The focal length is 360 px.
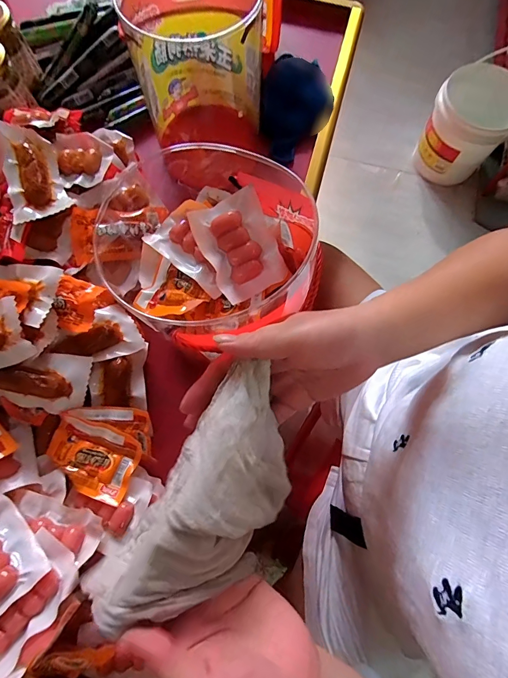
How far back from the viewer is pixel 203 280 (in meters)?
0.33

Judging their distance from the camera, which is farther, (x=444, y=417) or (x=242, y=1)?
(x=242, y=1)

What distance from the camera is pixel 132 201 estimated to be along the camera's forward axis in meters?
0.42

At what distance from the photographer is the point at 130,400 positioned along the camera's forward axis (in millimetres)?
384

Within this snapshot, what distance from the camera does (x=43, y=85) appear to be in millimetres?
506

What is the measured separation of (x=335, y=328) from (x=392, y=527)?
182 millimetres

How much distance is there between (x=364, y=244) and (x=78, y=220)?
108.8cm

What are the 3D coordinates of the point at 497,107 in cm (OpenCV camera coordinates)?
(79.9, -75.6, 117.1)

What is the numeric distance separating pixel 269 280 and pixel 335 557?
401 mm

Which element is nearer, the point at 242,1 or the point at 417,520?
the point at 417,520

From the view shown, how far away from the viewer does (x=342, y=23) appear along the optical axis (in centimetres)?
56.2

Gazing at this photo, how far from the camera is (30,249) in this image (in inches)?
15.00

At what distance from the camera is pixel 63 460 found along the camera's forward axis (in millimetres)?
352

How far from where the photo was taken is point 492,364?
24.4 cm

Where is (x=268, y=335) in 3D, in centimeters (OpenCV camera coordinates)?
(1.0, -0.3, 25.3)

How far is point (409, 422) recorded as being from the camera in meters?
0.35

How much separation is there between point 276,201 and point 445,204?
49.14 inches

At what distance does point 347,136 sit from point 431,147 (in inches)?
11.51

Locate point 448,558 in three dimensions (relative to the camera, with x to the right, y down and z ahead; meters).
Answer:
(0.122, 0.137, 0.224)

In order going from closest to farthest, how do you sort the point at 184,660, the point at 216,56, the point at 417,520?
the point at 184,660 → the point at 417,520 → the point at 216,56

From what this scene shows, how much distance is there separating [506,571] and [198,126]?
0.52 m

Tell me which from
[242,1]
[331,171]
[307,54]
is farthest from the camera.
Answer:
[331,171]

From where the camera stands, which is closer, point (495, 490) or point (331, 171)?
point (495, 490)
